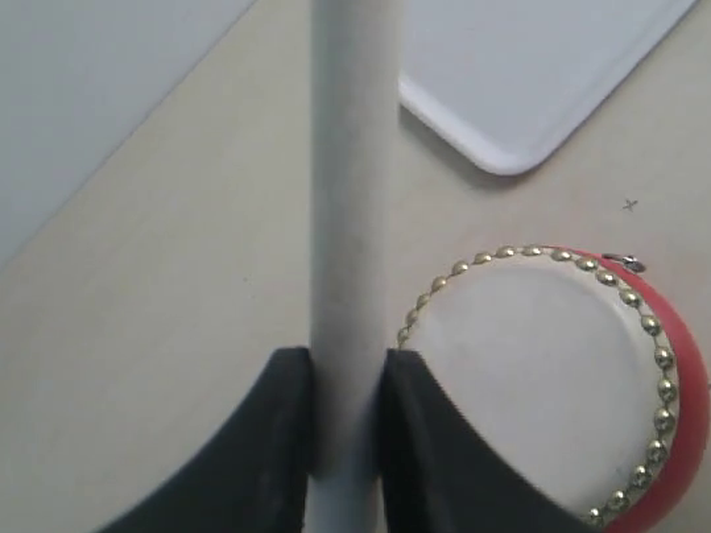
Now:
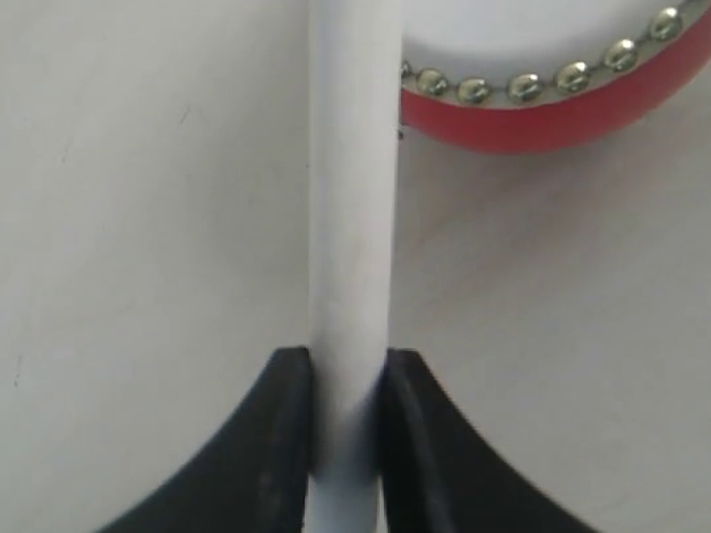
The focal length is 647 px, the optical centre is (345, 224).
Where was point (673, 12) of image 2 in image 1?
[623, 497]
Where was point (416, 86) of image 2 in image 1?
hidden
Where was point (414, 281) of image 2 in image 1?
out of view
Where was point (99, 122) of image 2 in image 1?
hidden
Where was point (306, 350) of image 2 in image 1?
on the gripper
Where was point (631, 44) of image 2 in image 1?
[599, 515]
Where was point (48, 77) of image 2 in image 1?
hidden
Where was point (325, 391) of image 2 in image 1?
moved
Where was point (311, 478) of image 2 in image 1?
moved
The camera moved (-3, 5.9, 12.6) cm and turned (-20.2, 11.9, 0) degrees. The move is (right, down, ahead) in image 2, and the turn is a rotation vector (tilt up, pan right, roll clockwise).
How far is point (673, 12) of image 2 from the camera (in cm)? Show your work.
Same point in image 1: (623, 497)
Lens distortion: small
Without the rotation = (623, 497) rotated by (20.2, -11.9, 0) degrees = (460, 245)
Shift in y = 245 - 12 = 233 px
Pixels from centre = 245 - 224 = 21 px
Depth = (focal length * move down - pixels from centre * move ahead) / shift = (647 * 5.9 - 21 * 12.6) / 233 = (3817.3 - 264.6) / 233 = 3552.7 / 233 = 15.2 cm
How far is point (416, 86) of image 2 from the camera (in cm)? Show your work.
Same point in image 1: hidden, so can't triangulate
Depth ~ 18.0 cm
